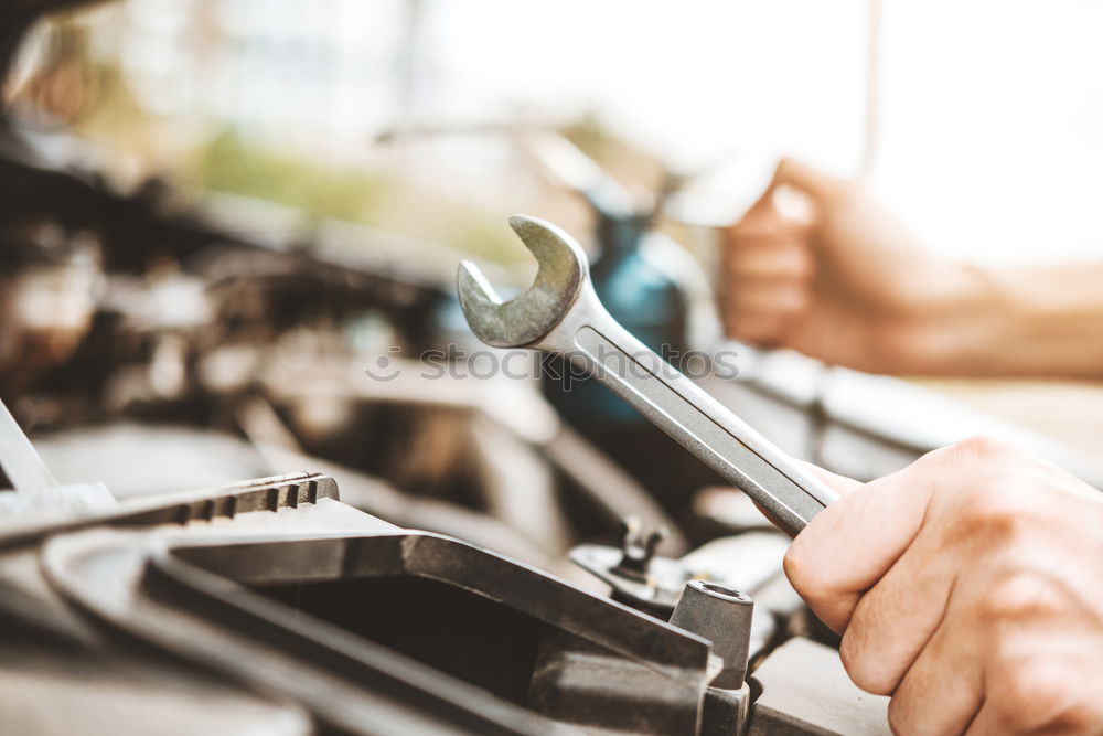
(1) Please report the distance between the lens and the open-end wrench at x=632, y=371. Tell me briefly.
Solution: That's 35.1 centimeters.
